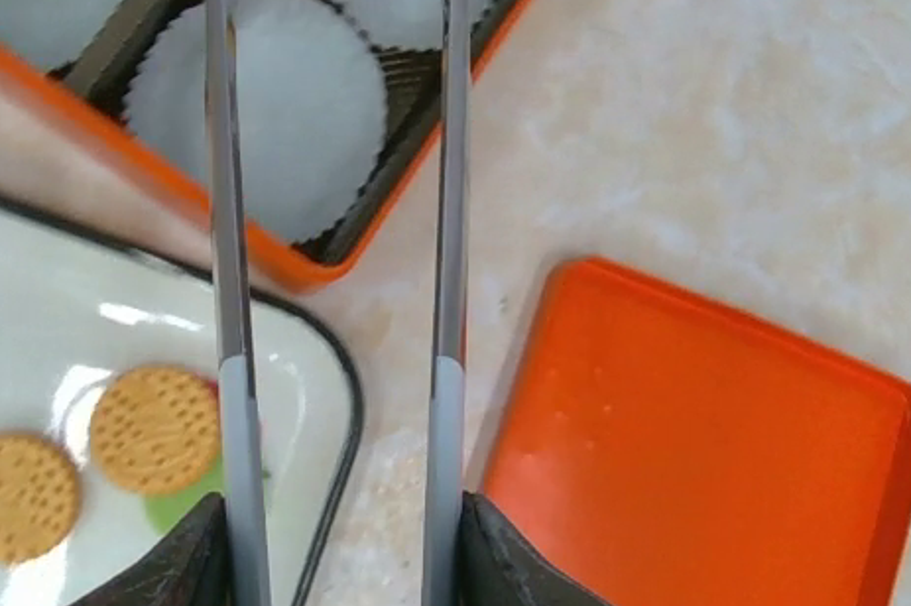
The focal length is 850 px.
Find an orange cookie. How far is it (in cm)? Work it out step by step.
Location: (156, 445)
Edges: (155, 366), (155, 494)
Span in pixels = 494 - 366 = 128 px
Real span ~ 4.7 cm
Distance from the camera = focal length * real span / span in pixels = 850 * 4.7 / 128 = 31.2 cm
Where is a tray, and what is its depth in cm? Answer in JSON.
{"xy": [713, 451], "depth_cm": 38.0}
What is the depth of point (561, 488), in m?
0.36
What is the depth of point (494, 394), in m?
0.36
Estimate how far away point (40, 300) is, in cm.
31.4
